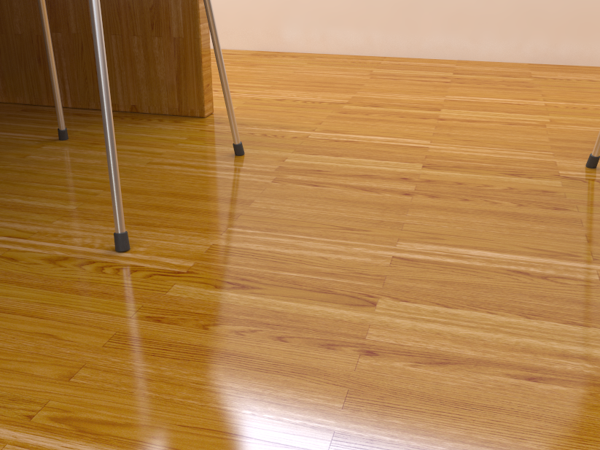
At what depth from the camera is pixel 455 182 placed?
3.37ft

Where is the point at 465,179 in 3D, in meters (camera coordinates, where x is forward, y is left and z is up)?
(1.04, -0.27, 0.07)

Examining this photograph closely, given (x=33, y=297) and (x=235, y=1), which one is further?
(x=235, y=1)

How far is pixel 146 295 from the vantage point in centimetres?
70

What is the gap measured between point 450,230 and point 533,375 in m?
0.31

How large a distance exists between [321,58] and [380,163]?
1.12 meters

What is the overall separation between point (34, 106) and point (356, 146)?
0.79 meters

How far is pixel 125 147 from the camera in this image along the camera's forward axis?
3.94ft

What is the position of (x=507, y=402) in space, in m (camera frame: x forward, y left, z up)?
(0.54, -0.17, -0.15)

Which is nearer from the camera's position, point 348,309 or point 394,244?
point 348,309

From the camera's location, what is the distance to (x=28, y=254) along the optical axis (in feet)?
2.59

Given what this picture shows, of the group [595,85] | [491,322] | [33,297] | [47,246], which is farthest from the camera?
[595,85]

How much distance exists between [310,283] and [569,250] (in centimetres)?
33

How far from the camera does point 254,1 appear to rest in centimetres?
223

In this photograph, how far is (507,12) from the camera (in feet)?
6.66

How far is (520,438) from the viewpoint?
50 centimetres

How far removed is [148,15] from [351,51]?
1004mm

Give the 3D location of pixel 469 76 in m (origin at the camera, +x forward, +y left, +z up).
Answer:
(1.85, -0.49, 0.43)

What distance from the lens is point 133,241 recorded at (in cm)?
82

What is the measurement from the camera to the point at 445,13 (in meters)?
2.08

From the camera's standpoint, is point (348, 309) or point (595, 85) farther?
point (595, 85)

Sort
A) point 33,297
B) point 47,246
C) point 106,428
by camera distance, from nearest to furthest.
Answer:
point 106,428
point 33,297
point 47,246

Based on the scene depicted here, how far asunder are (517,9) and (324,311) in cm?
169
